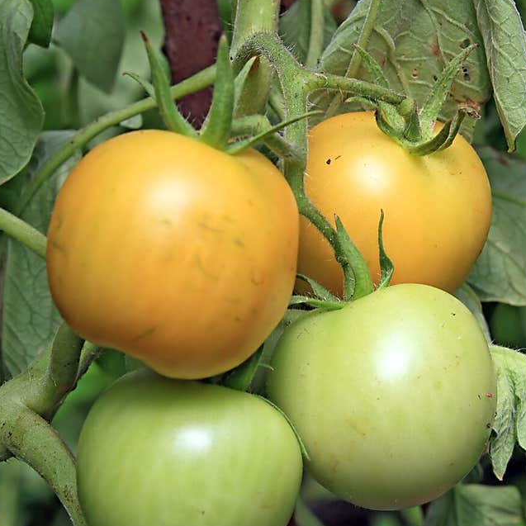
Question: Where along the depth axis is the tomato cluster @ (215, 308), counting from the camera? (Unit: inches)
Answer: The range from the camera to the tomato cluster @ (215, 308) is 16.7 in.

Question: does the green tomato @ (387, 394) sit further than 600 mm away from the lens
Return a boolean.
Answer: False

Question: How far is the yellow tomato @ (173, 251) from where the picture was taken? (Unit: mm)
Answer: From the viewpoint of this photo, the yellow tomato @ (173, 251) is 418 mm away.

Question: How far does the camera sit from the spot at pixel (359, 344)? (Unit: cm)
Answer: Along the camera's viewing axis, the spot at pixel (359, 344) is 45.2 cm out.

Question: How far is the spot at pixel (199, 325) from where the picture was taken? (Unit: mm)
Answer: The distance from the camera to the spot at pixel (199, 325) is 423 mm.

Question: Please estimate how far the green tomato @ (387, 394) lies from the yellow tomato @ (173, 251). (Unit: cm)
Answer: The direct distance between the green tomato @ (387, 394) and the yellow tomato @ (173, 251) works out to 7.2 cm.

